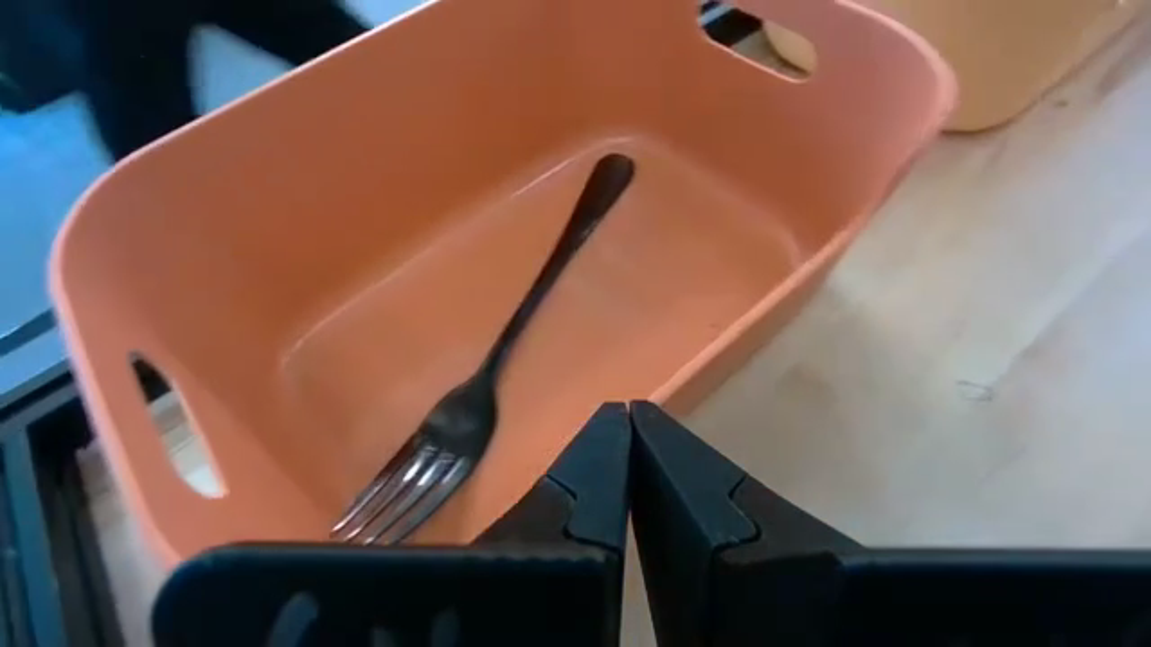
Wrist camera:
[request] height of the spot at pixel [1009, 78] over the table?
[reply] 31mm
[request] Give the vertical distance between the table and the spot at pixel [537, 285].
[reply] 0mm
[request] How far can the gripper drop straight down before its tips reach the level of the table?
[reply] 69mm
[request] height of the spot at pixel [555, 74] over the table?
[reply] 37mm
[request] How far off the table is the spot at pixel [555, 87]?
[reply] 32mm
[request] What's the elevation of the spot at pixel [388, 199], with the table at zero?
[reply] 27mm
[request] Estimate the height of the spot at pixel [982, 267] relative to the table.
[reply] 0mm
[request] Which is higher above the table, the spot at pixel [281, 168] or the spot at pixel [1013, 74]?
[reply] the spot at pixel [281, 168]
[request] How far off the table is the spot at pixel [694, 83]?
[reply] 38mm
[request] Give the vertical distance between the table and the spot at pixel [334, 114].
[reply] 62mm
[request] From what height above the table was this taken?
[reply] 172mm
